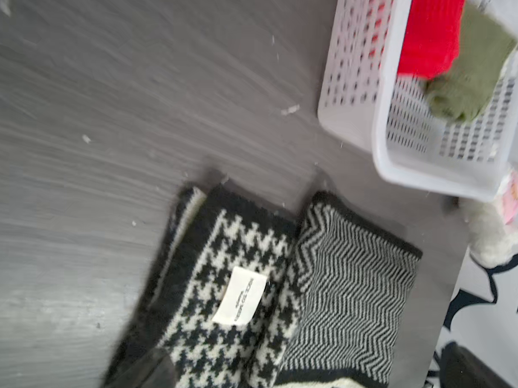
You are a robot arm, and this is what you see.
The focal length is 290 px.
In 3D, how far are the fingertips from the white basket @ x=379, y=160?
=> Around 0.144 meters.
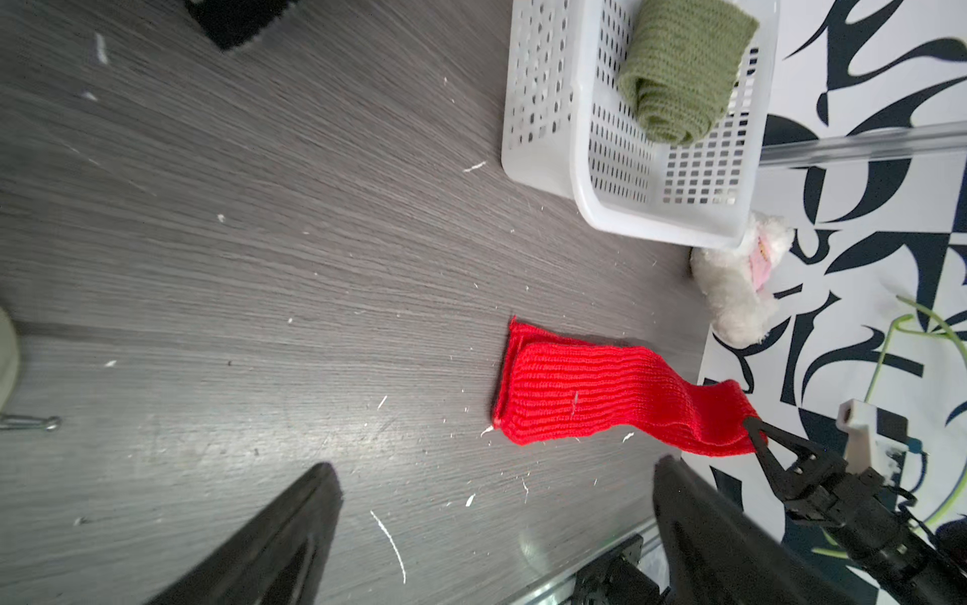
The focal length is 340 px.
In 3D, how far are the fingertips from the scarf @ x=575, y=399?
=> Around 0.297 meters.
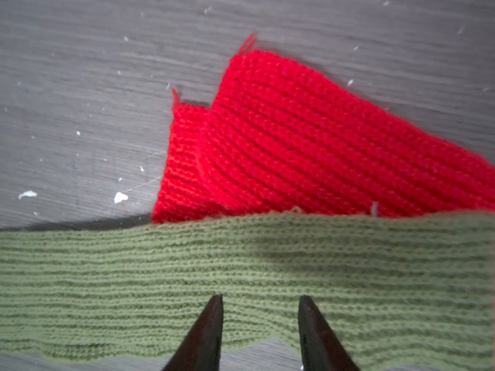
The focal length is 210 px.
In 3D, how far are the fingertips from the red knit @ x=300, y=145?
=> Around 0.080 meters.
